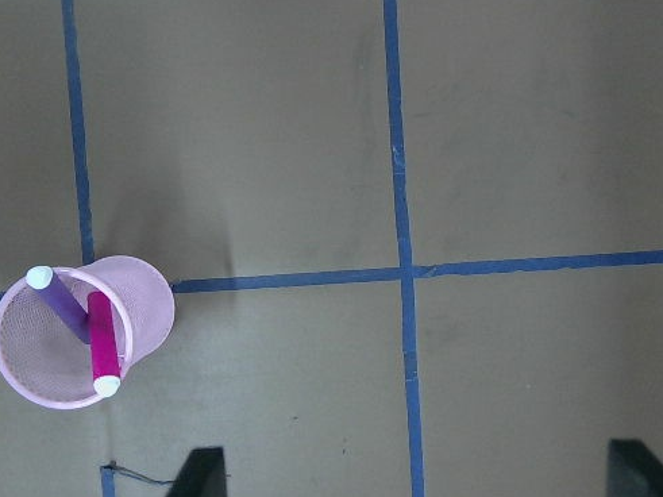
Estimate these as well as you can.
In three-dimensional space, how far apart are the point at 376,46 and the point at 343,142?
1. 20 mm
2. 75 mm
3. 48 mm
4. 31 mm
2.
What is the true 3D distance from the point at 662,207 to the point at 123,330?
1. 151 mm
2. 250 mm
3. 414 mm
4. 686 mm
3.
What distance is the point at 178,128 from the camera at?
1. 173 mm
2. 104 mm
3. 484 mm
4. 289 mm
3.
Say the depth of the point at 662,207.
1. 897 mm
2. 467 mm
2.
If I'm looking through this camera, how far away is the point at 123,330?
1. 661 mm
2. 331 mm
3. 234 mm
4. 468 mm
4.
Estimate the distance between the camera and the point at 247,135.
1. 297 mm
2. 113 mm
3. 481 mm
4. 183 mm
3.
